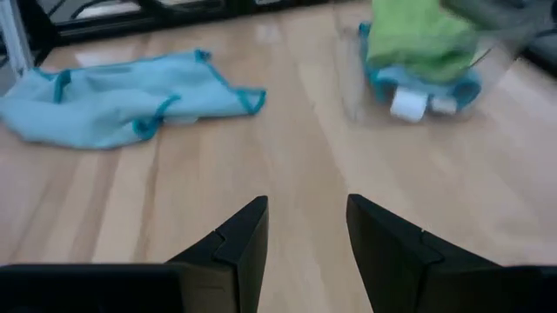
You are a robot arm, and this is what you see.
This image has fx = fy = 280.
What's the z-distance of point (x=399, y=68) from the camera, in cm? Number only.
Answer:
33.4
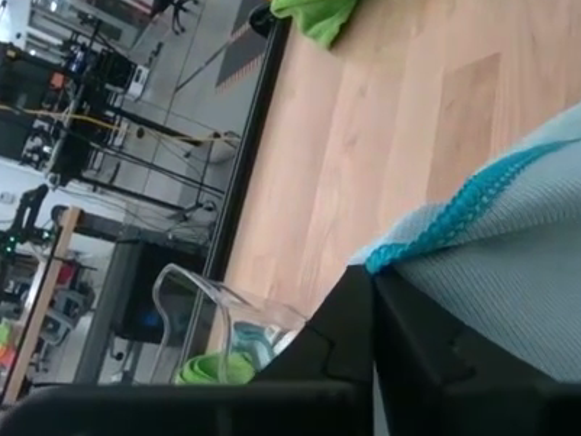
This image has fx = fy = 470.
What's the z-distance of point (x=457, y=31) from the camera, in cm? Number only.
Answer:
34.1
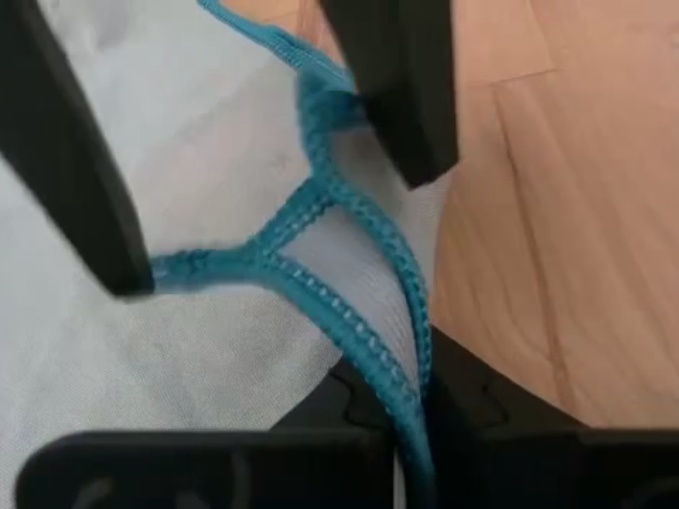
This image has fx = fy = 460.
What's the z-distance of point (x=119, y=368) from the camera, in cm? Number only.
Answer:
13.2
